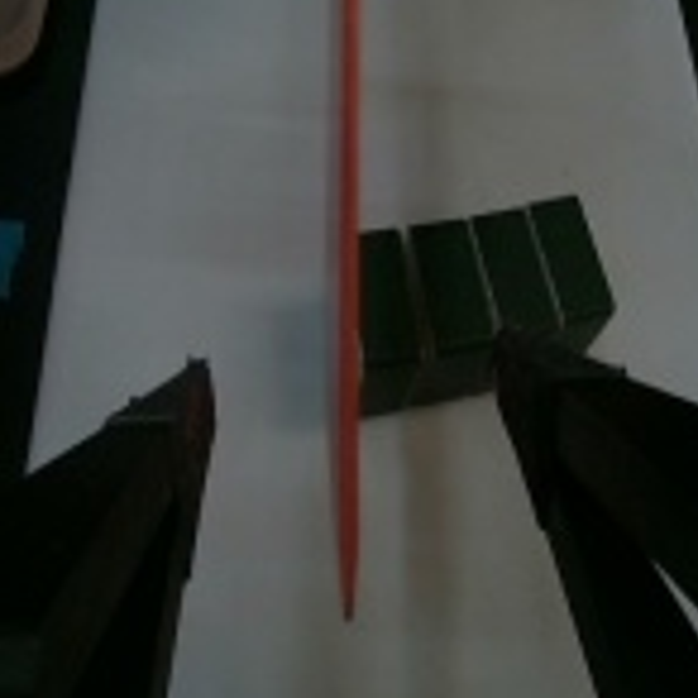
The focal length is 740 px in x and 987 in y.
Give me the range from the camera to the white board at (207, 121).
roughly 33.1 centimetres
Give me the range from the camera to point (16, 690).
roughly 7.5 centimetres
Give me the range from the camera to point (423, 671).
roughly 26.8 centimetres
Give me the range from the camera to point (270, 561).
roughly 27.4 centimetres
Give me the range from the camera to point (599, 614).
roughly 11.2 centimetres
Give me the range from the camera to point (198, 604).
roughly 26.6 centimetres
